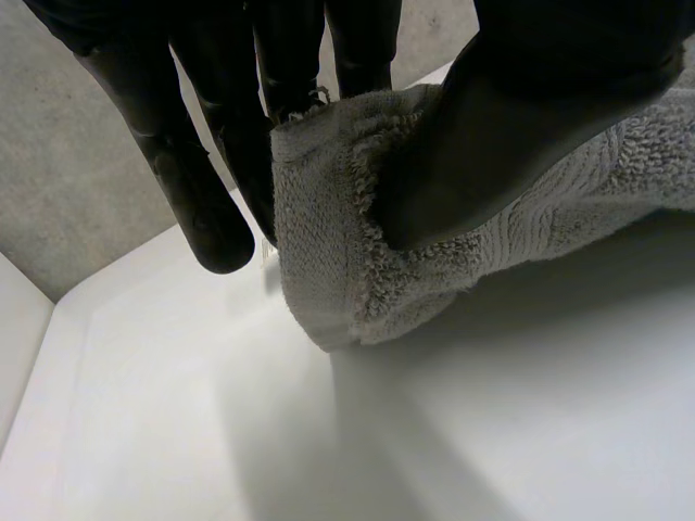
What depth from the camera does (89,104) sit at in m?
0.576

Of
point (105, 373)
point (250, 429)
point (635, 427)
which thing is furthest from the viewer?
point (105, 373)

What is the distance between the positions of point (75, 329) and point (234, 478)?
0.372 metres

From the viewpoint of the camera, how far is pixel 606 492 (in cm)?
15.8

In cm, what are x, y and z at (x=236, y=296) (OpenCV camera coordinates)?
(-10.5, 3.1, 39.8)

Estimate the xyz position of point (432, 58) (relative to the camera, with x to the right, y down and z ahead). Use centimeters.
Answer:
(15.4, -37.8, 77.6)

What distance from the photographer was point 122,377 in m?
0.367

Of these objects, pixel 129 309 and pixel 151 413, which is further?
pixel 129 309

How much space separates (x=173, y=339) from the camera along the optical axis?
1.250ft

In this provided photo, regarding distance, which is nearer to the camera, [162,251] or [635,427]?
[635,427]

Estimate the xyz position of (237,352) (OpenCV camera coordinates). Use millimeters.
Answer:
(-85, 67, 326)

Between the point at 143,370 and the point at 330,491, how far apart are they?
0.227 m

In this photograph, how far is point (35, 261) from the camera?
2.002ft

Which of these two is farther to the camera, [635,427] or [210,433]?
[210,433]

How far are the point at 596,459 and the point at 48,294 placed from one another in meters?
0.711

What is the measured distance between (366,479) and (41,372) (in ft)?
1.362

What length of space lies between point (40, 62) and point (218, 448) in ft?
1.841

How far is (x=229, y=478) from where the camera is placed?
237 millimetres

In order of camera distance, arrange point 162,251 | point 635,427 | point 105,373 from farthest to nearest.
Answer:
1. point 162,251
2. point 105,373
3. point 635,427

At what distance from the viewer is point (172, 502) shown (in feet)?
0.786

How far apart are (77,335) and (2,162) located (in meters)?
0.272

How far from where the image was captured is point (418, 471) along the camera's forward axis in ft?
0.639

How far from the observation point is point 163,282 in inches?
19.59
